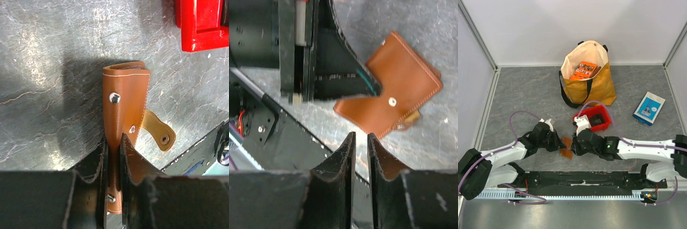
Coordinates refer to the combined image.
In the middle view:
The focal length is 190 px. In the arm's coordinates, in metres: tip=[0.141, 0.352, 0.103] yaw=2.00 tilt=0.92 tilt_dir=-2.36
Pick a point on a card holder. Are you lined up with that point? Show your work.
Card holder: at (398, 93)
Going straight down, the gripper lands at: (389, 127)
Gap right in the picture ≈ 0.013 m
Gap up in the picture ≈ 0.039 m
Picture right, in the arm's axes = (cos(yaw), sin(yaw)) = (cos(2.00), sin(2.00)) = (-0.416, 0.909)
Picture up, in the arm's axes = (-sin(yaw), cos(yaw)) = (-0.909, -0.416)
Move = gap right * picture right + gap up * picture up = 0.013 * (-0.416, 0.909) + 0.039 * (-0.909, -0.416) = (-0.041, -0.004) m
Goal = tip + move = (0.141, 0.352) + (-0.041, -0.004) = (0.100, 0.348) m
Length of the move = sqrt((-0.041)^2 + (-0.004)^2) = 0.041 m
Lined up (within 0.02 m)? 0.041 >= 0.02, so no
